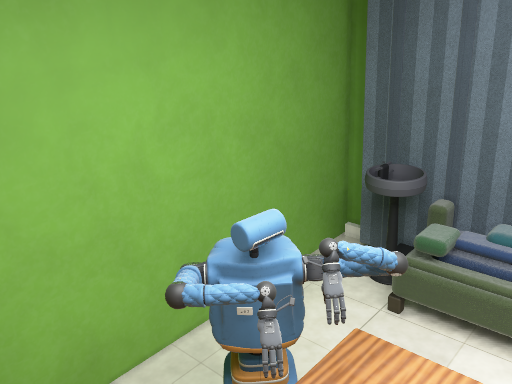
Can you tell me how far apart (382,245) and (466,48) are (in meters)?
1.75

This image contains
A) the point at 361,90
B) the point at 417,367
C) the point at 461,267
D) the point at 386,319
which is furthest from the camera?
the point at 361,90

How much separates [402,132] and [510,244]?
1.16m

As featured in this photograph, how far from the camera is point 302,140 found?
383.8 centimetres

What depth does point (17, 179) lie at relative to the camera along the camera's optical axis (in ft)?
7.28

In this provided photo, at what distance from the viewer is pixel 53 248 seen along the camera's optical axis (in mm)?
2421

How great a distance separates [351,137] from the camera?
171.23 inches

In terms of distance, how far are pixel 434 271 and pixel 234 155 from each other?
5.068 feet

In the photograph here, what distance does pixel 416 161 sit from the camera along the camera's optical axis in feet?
12.24

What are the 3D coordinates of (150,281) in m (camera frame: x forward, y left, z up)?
(2.946, 0.655, -0.555)

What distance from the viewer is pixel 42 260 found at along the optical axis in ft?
7.84

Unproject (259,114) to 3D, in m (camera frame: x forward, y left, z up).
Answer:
(3.386, -0.025, 0.553)

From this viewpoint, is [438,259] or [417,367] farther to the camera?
[438,259]

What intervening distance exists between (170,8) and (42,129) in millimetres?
987

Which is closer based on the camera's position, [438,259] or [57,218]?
[57,218]

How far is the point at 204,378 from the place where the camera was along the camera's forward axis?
9.418 feet

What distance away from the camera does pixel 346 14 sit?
3940 mm

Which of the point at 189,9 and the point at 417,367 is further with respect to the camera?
the point at 189,9

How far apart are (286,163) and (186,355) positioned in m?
1.60

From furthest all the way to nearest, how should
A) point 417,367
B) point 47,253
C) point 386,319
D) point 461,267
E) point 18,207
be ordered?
point 386,319 > point 461,267 > point 47,253 > point 18,207 > point 417,367

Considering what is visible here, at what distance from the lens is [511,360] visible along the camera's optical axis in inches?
113.84

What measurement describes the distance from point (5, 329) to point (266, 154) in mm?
2019

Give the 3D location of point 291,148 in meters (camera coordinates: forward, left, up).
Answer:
(3.750, -0.280, 0.344)
